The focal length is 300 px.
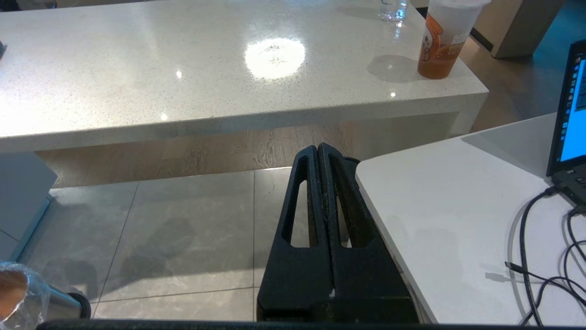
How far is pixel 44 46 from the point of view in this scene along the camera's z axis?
69.9cm

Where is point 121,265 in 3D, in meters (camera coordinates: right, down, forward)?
(-0.712, 0.404, 1.207)

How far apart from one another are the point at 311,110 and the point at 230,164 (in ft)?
3.571

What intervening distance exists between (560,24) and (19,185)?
381.7 centimetres

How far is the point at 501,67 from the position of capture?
6.703ft

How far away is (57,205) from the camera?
1.418 m

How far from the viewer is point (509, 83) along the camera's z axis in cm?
191.2

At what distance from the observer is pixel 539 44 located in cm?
221.5

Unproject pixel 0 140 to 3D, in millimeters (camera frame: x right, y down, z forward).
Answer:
(-497, -48, 493)

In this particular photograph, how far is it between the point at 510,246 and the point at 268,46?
584 mm

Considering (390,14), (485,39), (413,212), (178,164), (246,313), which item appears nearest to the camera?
(413,212)

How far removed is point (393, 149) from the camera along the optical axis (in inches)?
34.78

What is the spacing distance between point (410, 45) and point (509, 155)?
296 millimetres

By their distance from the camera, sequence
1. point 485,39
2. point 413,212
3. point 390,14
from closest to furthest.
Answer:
point 413,212, point 390,14, point 485,39

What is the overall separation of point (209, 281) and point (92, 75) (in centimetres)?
84.2

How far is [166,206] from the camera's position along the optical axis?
54.20 inches

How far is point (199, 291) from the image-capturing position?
1.120 meters

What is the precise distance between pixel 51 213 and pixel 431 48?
5.619ft

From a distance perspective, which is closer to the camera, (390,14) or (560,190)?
(560,190)

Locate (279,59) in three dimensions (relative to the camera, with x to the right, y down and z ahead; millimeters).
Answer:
(-28, -224, 604)

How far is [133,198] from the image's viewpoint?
142.0 centimetres

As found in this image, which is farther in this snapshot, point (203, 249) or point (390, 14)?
point (203, 249)

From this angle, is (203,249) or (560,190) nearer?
(560,190)
